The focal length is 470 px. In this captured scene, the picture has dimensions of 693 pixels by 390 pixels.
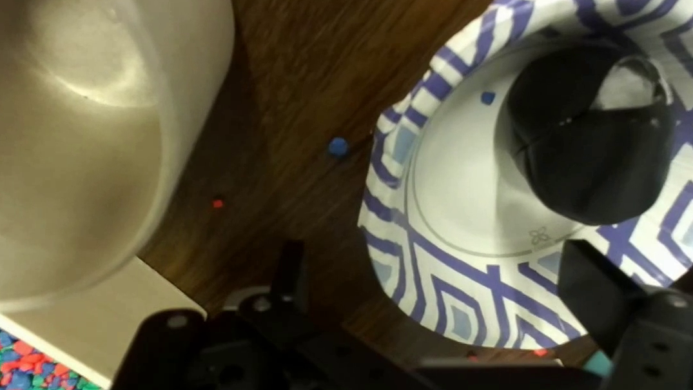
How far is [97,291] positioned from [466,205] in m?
0.156

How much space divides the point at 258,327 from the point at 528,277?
6.17 inches

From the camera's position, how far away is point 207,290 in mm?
227

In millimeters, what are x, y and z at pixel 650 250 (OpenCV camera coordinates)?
(132, 24, 205)

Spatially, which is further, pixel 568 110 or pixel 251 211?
pixel 251 211

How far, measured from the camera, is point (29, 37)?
6.25 inches

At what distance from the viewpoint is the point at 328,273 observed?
228mm

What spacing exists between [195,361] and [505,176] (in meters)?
0.153

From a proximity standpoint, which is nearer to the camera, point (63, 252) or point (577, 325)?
point (63, 252)

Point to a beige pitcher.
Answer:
[202, 77]

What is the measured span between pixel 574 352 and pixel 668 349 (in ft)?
0.695

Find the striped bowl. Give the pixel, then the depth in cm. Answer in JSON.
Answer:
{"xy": [457, 290], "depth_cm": 21.0}

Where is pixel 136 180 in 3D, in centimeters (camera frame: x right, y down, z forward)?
(-6.0, -0.4, 13.5)

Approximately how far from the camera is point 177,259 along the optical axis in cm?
21.6

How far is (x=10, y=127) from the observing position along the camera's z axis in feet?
0.455

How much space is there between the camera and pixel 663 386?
0.081 meters

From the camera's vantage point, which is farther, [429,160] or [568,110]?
[429,160]

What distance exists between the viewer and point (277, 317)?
0.108m

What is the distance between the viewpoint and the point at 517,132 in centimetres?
17.4
